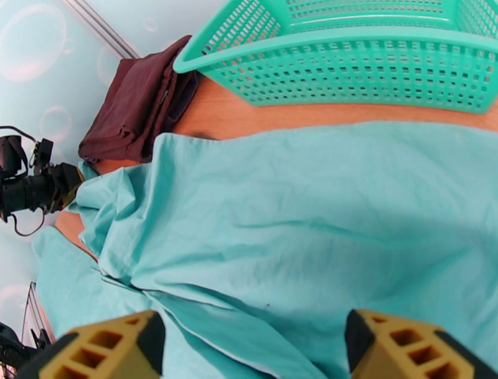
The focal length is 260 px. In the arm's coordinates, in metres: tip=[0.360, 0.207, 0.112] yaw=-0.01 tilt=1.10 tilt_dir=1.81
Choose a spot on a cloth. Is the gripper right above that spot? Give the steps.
Cloth: pixel (298, 218)
Spot straight below the gripper: (319, 330)
Gap right in the picture ≈ -0.010 m
Gap up in the picture ≈ 0.090 m
Picture right, in the arm's axes = (cos(yaw), sin(yaw)) = (cos(-0.01), sin(-0.01)) = (1.000, -0.010)
Picture up, in the arm's axes = (-sin(yaw), cos(yaw)) = (0.010, 1.000)
Move = gap right × picture right + gap up × picture up = -0.010 × (1.000, -0.010) + 0.090 × (0.010, 1.000) = (-0.009, 0.090) m
Target = tip + move = (0.360, 0.207) + (-0.009, 0.090) = (0.351, 0.297) m
Distance to move = √((-0.009)² + 0.090²) = 0.090 m
Lined up (within 0.02 m)? 0.090 ≥ 0.02, so no
